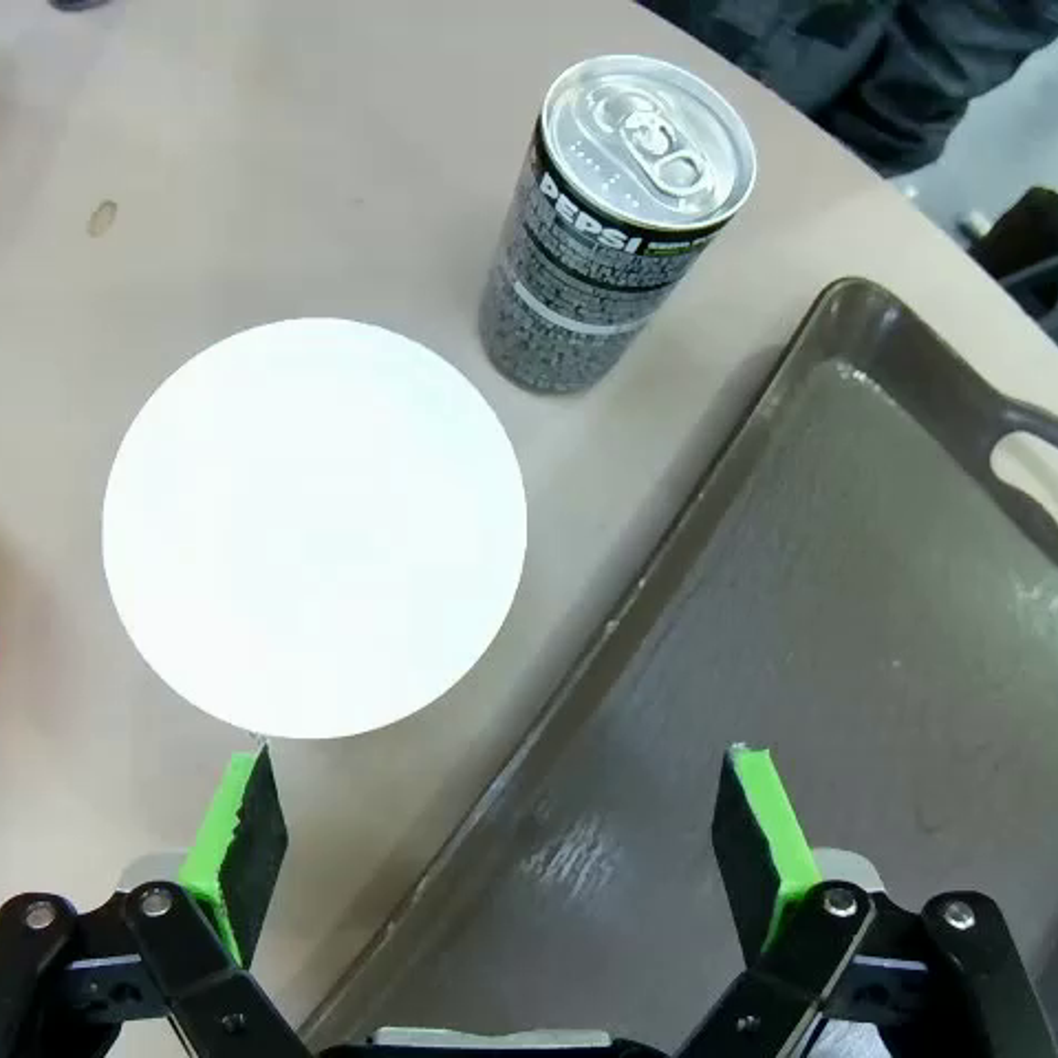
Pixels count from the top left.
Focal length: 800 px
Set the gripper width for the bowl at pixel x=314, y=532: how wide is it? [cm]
11.3 centimetres
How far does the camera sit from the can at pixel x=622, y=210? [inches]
6.4 inches
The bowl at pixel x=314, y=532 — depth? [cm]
21.3 centimetres
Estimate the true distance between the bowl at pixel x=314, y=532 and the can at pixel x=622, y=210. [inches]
4.5 inches
